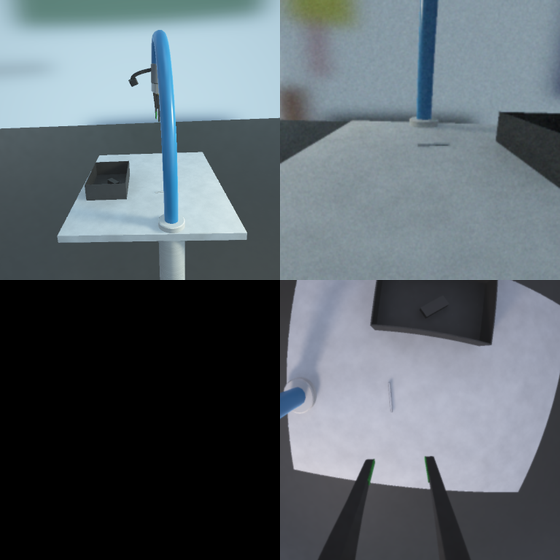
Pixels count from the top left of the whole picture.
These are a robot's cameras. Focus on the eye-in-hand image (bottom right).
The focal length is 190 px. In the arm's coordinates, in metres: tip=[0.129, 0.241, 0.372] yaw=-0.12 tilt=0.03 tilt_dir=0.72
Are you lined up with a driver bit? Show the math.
Driver bit: pixel (390, 397)
Where the gripper would land: (401, 391)
Gap right in the image: about -0.025 m
Gap up in the image: about -0.009 m
Image right, in the arm's axes = (cos(yaw), sin(yaw)) = (cos(-0.12), sin(-0.12)) = (0.993, -0.120)
Image up, in the arm's axes = (-sin(yaw), cos(yaw)) = (0.120, 0.993)
Move = gap right * image right + gap up * image up = -0.025 * (0.993, -0.120) + (-0.009) * (0.120, 0.993) = (-0.026, -0.006) m
New position = tip + move = (0.129, 0.241) + (-0.026, -0.006) = (0.103, 0.235) m
Length of the move = sqrt((-0.026)^2 + (-0.006)^2) = 0.027 m
Lined up (within 0.02 m)? 0.027 >= 0.02, so no
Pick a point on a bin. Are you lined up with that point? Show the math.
Bin: pixel (428, 286)
Where the gripper would land: (401, 391)
Gap right in the image: about 0.080 m
Gap up in the image: about 0.247 m
Image right, in the arm's axes = (cos(yaw), sin(yaw)) = (cos(-0.12), sin(-0.12)) = (0.993, -0.120)
Image up, in the arm's axes = (-sin(yaw), cos(yaw)) = (0.120, 0.993)
Move = gap right * image right + gap up * image up = 0.080 * (0.993, -0.120) + 0.247 * (0.120, 0.993) = (0.109, 0.236) m
New position = tip + move = (0.129, 0.241) + (0.109, 0.236) = (0.238, 0.477) m
Length of the move = sqrt(0.109^2 + 0.236^2) = 0.260 m
Lined up (within 0.02 m)? 0.260 >= 0.02, so no
